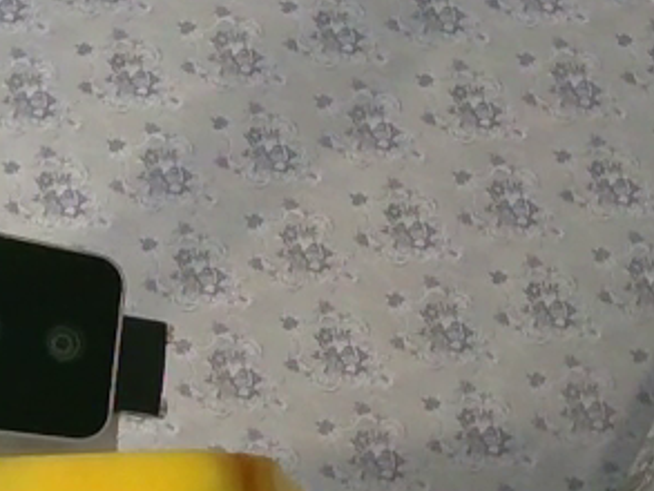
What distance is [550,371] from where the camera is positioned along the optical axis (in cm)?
71.0

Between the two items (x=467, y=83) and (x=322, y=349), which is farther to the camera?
(x=467, y=83)

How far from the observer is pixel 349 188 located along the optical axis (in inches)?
28.22

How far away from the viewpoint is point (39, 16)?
2.342 feet

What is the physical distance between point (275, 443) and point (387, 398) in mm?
95

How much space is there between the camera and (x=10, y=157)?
69.2 cm

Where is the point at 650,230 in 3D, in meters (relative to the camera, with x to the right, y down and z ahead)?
(0.264, -0.011, 0.738)

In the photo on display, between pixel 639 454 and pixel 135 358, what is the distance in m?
0.544

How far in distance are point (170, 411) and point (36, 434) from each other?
0.511 metres

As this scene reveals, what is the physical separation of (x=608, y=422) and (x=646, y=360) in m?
0.060

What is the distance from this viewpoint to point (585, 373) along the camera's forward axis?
28.08 inches

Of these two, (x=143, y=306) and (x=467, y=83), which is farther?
(x=467, y=83)

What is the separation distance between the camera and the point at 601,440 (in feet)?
2.316

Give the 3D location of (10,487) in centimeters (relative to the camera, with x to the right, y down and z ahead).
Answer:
(-3.9, 3.0, 10.4)

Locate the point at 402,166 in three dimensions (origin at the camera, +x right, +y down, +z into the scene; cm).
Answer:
(6.1, -6.4, 72.4)

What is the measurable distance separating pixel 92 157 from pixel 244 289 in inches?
6.43

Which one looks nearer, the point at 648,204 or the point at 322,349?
the point at 322,349

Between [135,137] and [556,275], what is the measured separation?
1.182ft

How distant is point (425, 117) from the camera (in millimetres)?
733

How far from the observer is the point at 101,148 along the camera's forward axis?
70.1cm

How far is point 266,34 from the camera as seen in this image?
0.731m
